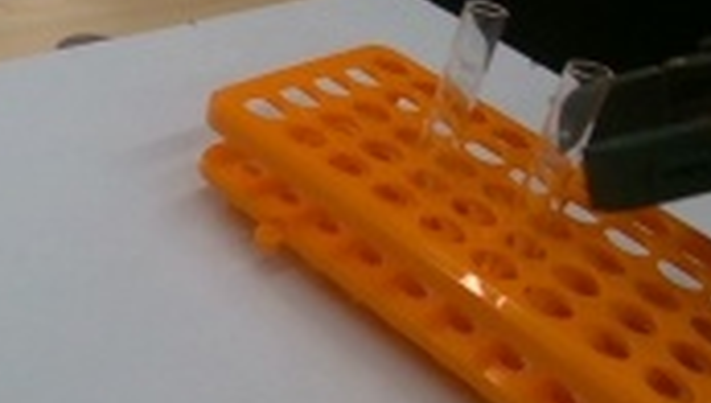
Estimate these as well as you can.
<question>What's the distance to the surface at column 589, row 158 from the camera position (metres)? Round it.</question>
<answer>0.31 m.</answer>
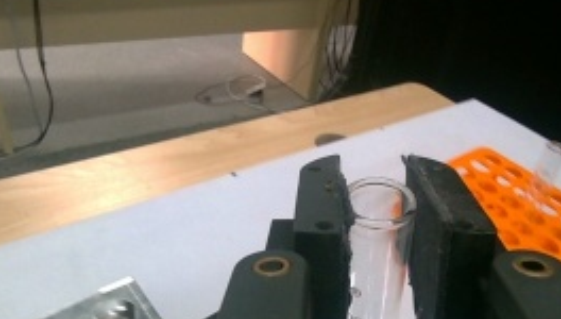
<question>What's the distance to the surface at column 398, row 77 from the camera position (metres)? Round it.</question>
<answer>1.53 m.</answer>
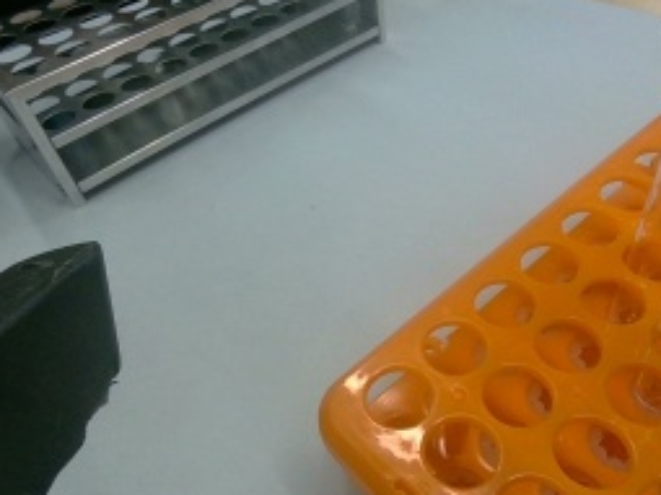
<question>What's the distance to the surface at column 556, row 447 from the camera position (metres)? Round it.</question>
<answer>0.14 m.</answer>
